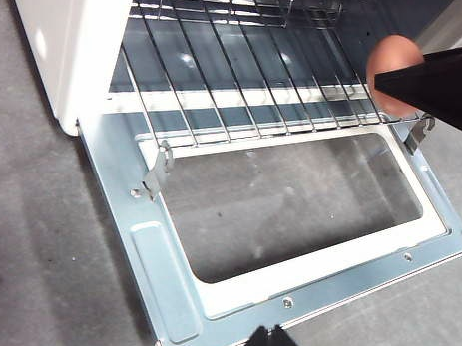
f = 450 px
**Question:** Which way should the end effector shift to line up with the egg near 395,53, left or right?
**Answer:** Right, that's it.

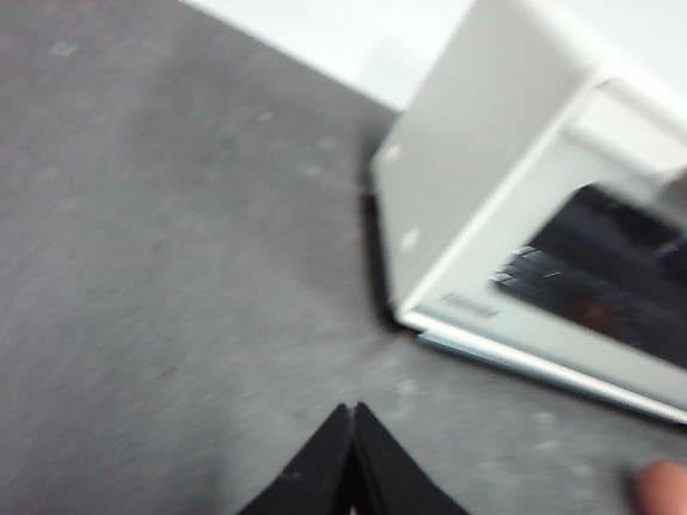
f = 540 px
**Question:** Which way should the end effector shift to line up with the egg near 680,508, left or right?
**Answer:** Right, that's it.

